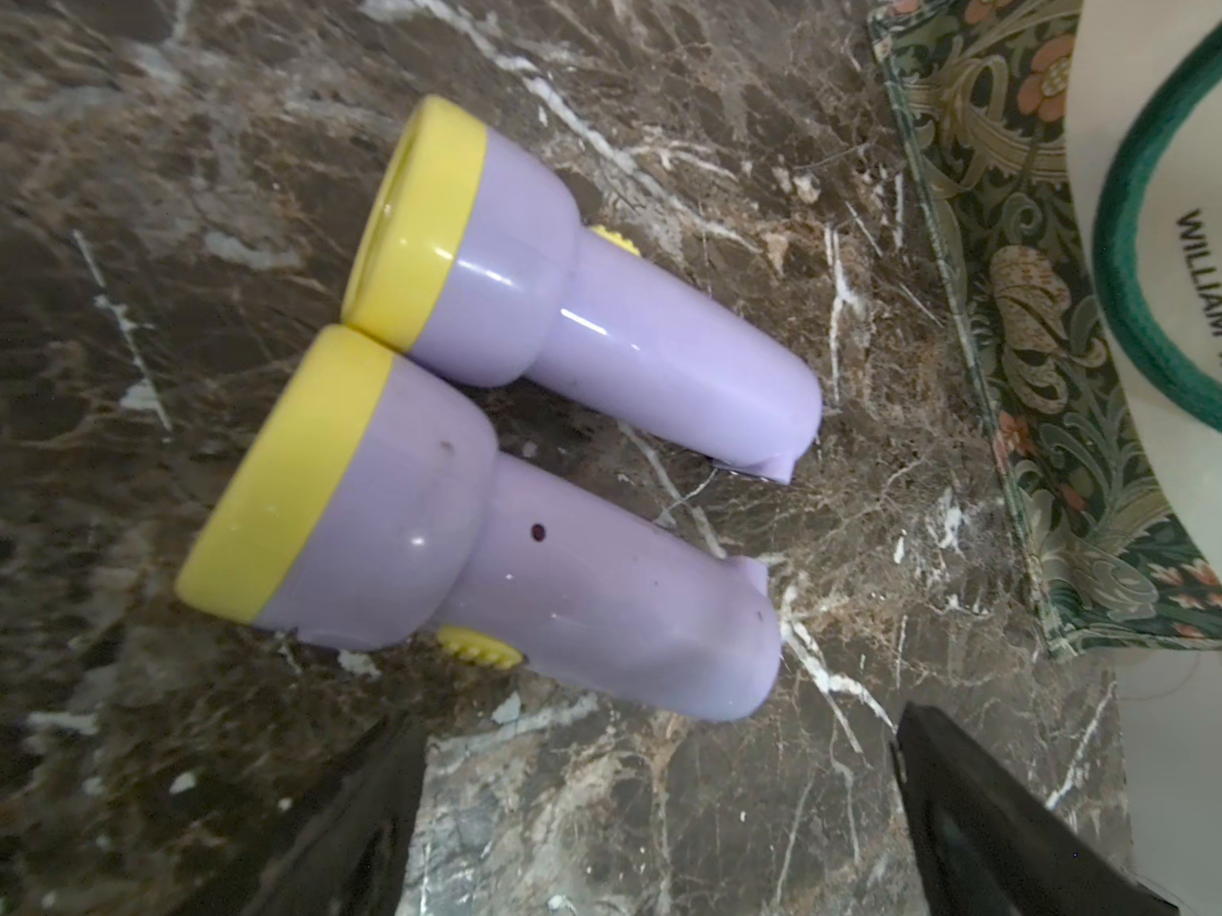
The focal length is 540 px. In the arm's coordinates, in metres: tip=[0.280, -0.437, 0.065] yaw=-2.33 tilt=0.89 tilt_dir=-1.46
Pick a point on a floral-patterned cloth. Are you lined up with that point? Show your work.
Floral-patterned cloth: pixel (977, 42)
Going straight down, the gripper lands at: (536, 680)
Offset right in the image ≈ 0.182 m
Offset up in the image ≈ 0.238 m
Image right, in the arm's axes = (cos(yaw), sin(yaw)) = (cos(-2.33), sin(-2.33)) = (-0.688, -0.725)
Image up, in the arm's axes = (-sin(yaw), cos(yaw)) = (0.725, -0.688)
Move = offset right × image right + offset up × image up = 0.182 × (-0.688, -0.725) + 0.238 × (0.725, -0.688) = (0.047, -0.296) m
New position = tip + move = (0.280, -0.437) + (0.047, -0.296) = (0.327, -0.733) m
Length of the move = √(0.047² + (-0.296)²) = 0.300 m
Lined up (within 0.02 m)? 0.300 ≥ 0.02, so no
